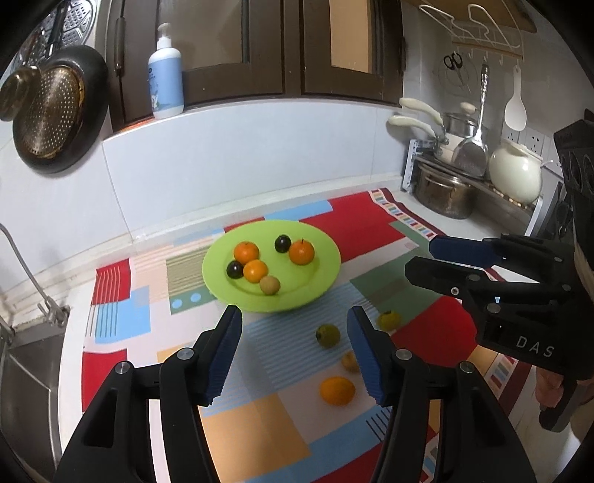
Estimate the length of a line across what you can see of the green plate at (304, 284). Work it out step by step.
Real span ≈ 21.5 cm
Edge pixels: (203, 275), (340, 256)
Span in pixels = √((340 − 203)² + (275 − 256)²) = 138 px
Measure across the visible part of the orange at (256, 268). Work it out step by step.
Real span ≈ 3.5 cm
Edge pixels: (246, 278), (263, 262)
Span in pixels = √((263 − 246)² + (278 − 262)²) = 23 px
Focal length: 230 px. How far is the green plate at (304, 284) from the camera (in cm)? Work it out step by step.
Distance from the camera = focal length × real span / span in pixels = 230 × 21.5 / 138 = 35.8 cm
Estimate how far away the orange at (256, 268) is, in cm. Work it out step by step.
Distance from the camera = focal length × real span / span in pixels = 230 × 3.5 / 23 = 35.0 cm
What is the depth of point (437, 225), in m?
0.47
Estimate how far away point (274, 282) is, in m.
0.30
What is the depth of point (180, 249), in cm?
39.0
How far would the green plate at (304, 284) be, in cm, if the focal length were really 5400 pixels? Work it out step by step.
Distance from the camera = focal length × real span / span in pixels = 5400 × 21.5 / 138 = 841.3 cm
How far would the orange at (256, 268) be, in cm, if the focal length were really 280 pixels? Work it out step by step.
Distance from the camera = focal length × real span / span in pixels = 280 × 3.5 / 23 = 42.6 cm
